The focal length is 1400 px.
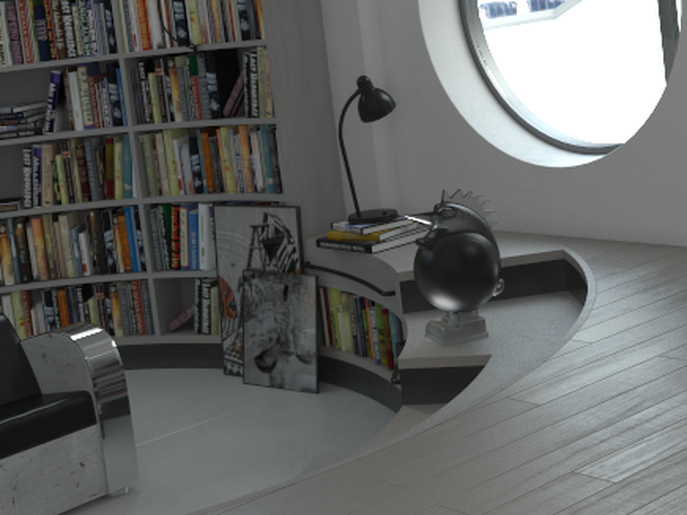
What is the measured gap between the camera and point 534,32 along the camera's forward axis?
83.5 ft

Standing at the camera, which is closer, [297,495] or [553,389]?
[297,495]

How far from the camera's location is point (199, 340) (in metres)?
7.27

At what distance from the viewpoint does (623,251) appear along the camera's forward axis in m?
5.62

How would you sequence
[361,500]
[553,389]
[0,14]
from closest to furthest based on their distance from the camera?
1. [361,500]
2. [553,389]
3. [0,14]

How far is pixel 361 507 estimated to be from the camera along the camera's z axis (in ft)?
10.8

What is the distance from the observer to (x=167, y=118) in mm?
7115

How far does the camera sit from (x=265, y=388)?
682 cm

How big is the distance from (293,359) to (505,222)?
4.01 ft

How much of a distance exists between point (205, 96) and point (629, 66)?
19171mm

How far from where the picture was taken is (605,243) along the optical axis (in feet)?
19.0

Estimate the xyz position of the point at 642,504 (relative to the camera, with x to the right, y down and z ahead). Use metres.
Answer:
(0.65, 0.53, 3.12)

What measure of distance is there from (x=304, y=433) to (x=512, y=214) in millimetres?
1324

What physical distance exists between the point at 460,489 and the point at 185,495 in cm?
239

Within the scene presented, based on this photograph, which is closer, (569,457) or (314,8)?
(569,457)

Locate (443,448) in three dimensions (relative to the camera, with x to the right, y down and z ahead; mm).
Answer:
(253, 478, 3618)

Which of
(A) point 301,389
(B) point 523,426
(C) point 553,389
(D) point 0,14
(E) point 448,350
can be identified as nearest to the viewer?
(B) point 523,426

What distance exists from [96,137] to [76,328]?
2.01 meters

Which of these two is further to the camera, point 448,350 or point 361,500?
point 448,350

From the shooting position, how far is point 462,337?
522 centimetres

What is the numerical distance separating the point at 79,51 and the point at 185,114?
0.67 metres

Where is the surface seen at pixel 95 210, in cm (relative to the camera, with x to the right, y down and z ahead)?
(-130, -25, 731)

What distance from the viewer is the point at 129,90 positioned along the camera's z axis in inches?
280
